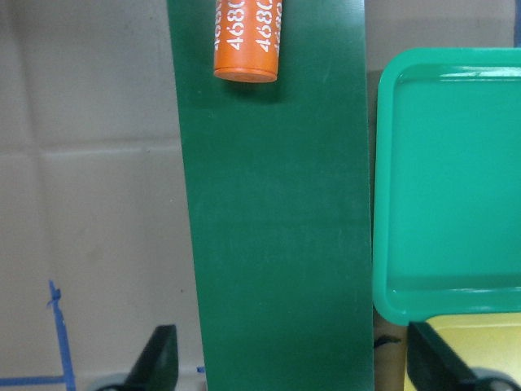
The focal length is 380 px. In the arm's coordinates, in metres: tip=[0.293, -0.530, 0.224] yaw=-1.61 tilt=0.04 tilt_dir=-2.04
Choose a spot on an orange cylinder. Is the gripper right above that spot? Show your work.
Orange cylinder: at (247, 24)
Going straight down, the gripper lands at: (270, 246)
Error right in the picture ≈ -0.015 m
Error up in the picture ≈ 0.162 m
Picture right, in the arm's axes = (cos(yaw), sin(yaw)) = (cos(-1.61), sin(-1.61)) = (-0.039, -0.999)
Picture up, in the arm's axes = (-sin(yaw), cos(yaw)) = (0.999, -0.039)
Move = error right × picture right + error up × picture up = -0.015 × (-0.039, -0.999) + 0.162 × (0.999, -0.039) = (0.162, 0.009) m
Goal = tip + move = (0.293, -0.530) + (0.162, 0.009) = (0.455, -0.521) m
Length of the move = √(0.162² + 0.009²) = 0.162 m
Lined up (within 0.02 m)? 0.162 ≥ 0.02, so no
